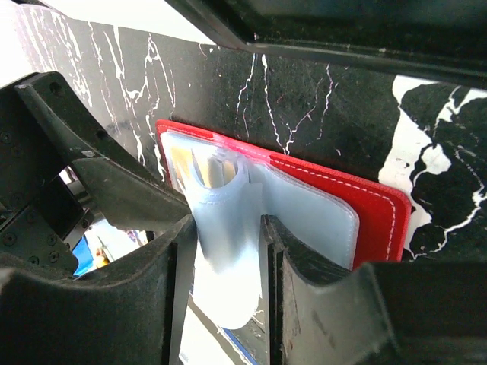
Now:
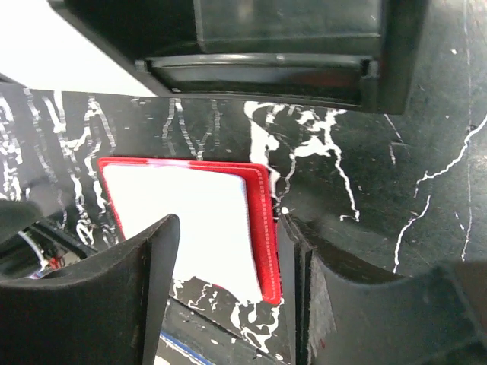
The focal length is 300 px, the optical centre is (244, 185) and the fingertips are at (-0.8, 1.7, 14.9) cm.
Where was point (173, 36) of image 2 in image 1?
out of view
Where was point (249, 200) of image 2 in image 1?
[361, 244]
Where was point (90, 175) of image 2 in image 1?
[151, 136]
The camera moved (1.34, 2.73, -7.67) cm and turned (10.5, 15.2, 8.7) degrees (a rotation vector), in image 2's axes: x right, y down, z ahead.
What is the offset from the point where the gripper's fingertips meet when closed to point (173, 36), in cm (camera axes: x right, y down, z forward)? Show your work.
Match in image 1: out of view, so can't triangulate
Depth by eye ≈ 14.8 cm
Right of the camera = (x − centre x) × depth ÷ focal length = (173 − 244) × 14.8 ÷ 300 = -3.5 cm
Down from the camera = (y − centre y) × depth ÷ focal length = (36 − 185) × 14.8 ÷ 300 = -7.4 cm
Offset = (right, down, depth) − fingertips = (-3.5, -7.4, 14.8) − (-0.8, 1.7, 14.9) = (-2.7, -9.1, -0.1) cm
If I closed now, would that point be between the fingertips? no
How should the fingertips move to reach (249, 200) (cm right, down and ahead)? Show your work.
Match in image 1: (361, 244)
Lens distortion: small
Without the rotation = (361, 244) rotated by (-10.5, -15.2, -8.7) degrees = (291, 285)
Parallax in y = 285 − 200 = 85 px
Pixels from centre = 285 − 185 = 100 px
Depth = (focal length × move down − pixels from centre × move ahead) ÷ parallax = (300 × 2.73 − 100 × (-7.67)) ÷ 85 = (819 − (-767)) ÷ 85 = 1586 ÷ 85 = 18.7 cm
Right of the camera = (x − centre x) × depth ÷ focal length = (249 − 244) × 18.7 ÷ 300 = 0.3 cm
Down from the camera = (y − centre y) × depth ÷ focal length = (200 − 185) × 18.7 ÷ 300 = 0.9 cm
Offset = (right, down, depth) − fingertips = (0.3, 0.9, 18.7) − (-0.8, 1.7, 14.9) = (1.1, -0.8, 3.8) cm
If I closed now, would that point be between the fingertips? no
